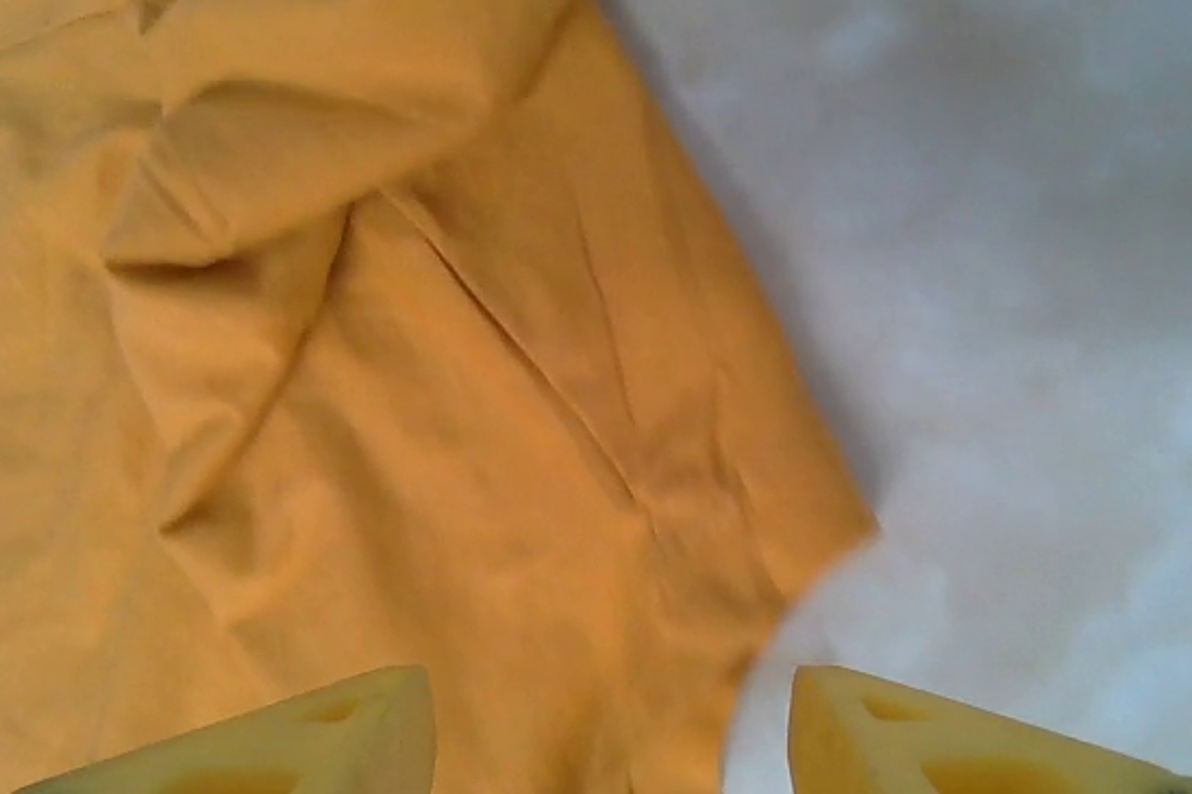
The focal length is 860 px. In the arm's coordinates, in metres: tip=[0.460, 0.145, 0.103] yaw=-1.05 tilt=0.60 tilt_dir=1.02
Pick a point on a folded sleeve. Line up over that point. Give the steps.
Folded sleeve: pixel (325, 7)
Spot straight below the gripper: (743, 582)
Gap right in the image ≈ -0.082 m
Gap up in the image ≈ 0.121 m
Image right, in the arm's axes = (cos(yaw), sin(yaw)) = (cos(-1.05), sin(-1.05)) = (0.498, -0.867)
Image up, in the arm's axes = (-sin(yaw), cos(yaw)) = (0.867, 0.498)
Move = gap right × image right + gap up × image up = -0.082 × (0.498, -0.867) + 0.121 × (0.867, 0.498) = (0.064, 0.131) m
Target = tip + move = (0.460, 0.145) + (0.064, 0.131) = (0.524, 0.276) m
Distance to move = √(0.064² + 0.131²) = 0.146 m
Lined up before the move (within 0.02 m)? 0.146 ≥ 0.02, so no
